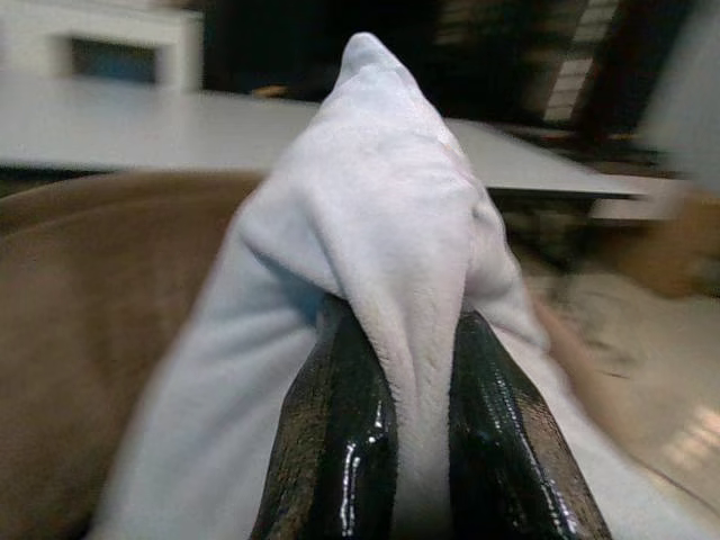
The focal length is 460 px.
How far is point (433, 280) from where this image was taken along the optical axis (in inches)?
2.83

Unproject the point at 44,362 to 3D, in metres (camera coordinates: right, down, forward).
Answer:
(-0.302, 0.091, 0.436)

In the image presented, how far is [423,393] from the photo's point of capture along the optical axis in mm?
66

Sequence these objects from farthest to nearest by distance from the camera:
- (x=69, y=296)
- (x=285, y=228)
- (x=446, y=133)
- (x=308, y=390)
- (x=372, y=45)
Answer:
1. (x=69, y=296)
2. (x=372, y=45)
3. (x=446, y=133)
4. (x=285, y=228)
5. (x=308, y=390)

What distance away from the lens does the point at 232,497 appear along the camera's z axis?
0.320 ft

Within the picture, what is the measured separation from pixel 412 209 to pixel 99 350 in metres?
0.484

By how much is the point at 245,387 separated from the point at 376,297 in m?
0.054

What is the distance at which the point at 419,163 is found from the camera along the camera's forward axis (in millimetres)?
102

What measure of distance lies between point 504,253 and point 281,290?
2.18 inches

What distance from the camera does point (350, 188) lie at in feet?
0.313

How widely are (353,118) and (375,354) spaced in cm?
8.4

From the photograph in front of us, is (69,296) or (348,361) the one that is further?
(69,296)

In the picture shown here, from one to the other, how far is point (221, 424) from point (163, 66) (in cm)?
120.1

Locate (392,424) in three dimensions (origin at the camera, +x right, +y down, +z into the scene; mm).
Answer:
(4, 21, 60)

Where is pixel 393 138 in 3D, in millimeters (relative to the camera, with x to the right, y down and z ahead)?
(9, -32, 114)

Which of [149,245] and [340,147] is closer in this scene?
[340,147]

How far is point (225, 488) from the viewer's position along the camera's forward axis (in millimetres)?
99

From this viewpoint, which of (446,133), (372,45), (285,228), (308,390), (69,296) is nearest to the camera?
(308,390)

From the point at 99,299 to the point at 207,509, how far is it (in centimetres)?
44.0

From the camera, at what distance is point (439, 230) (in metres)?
0.080

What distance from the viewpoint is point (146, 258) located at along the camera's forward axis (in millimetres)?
498

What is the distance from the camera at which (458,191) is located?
9.4cm
